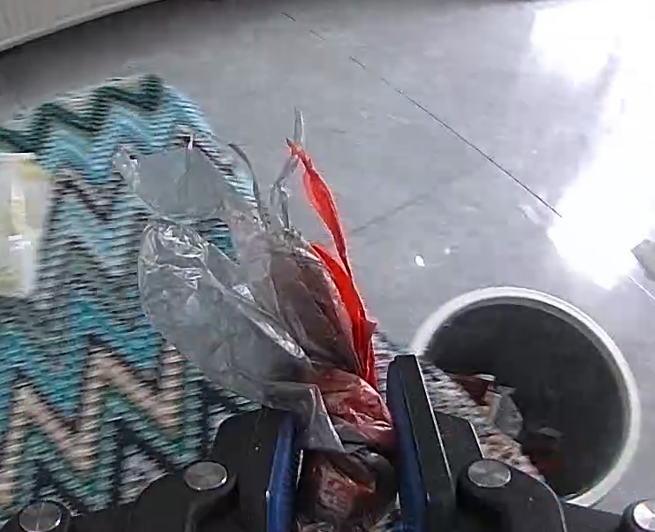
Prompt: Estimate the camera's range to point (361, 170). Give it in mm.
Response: About 1051 mm.

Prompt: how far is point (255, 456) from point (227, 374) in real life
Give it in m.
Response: About 0.02 m.

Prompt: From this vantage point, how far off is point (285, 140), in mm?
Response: About 1096 mm.

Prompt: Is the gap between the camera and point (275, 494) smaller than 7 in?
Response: Yep.

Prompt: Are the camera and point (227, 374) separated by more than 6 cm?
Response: Yep.

